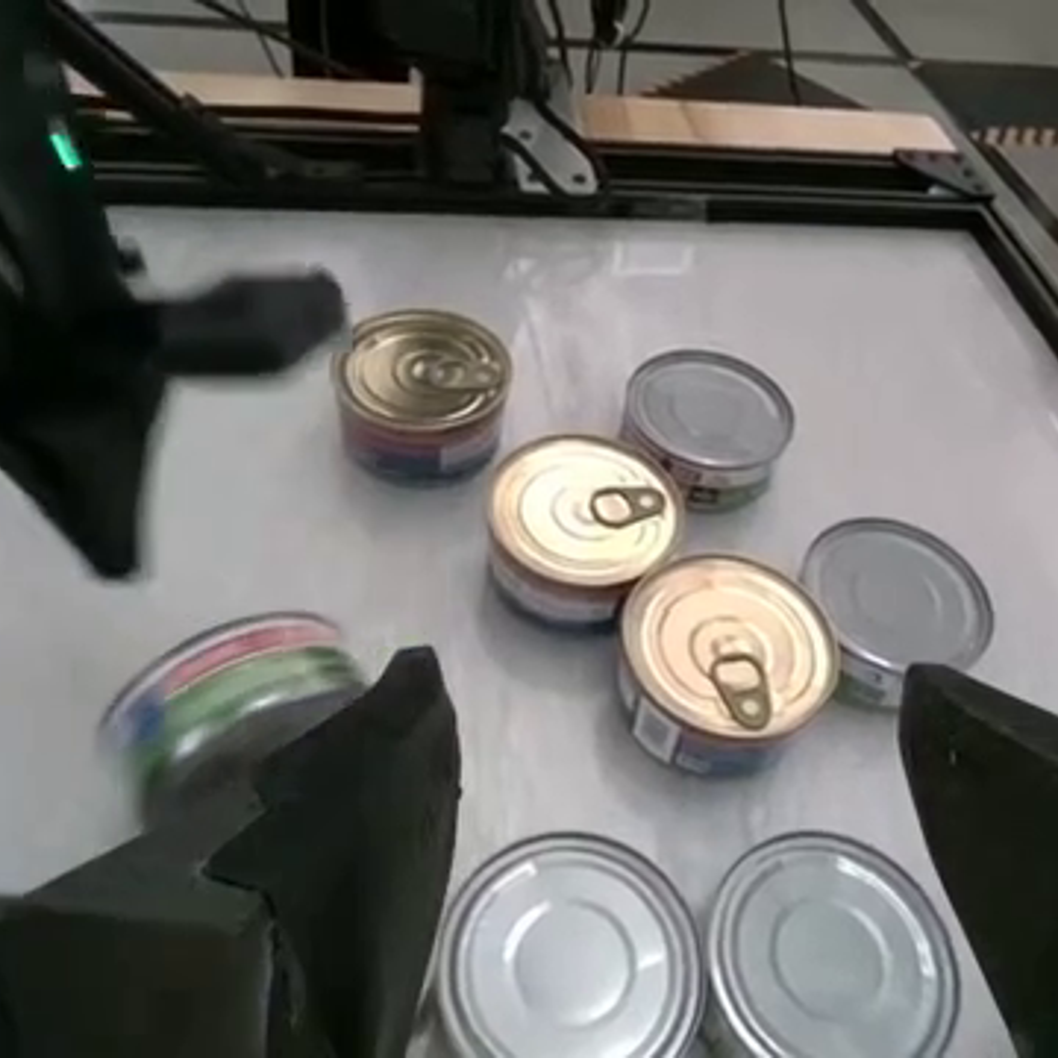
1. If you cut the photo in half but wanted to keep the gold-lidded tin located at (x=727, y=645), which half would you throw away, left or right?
left
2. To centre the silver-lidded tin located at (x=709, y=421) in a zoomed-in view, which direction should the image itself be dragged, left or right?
left
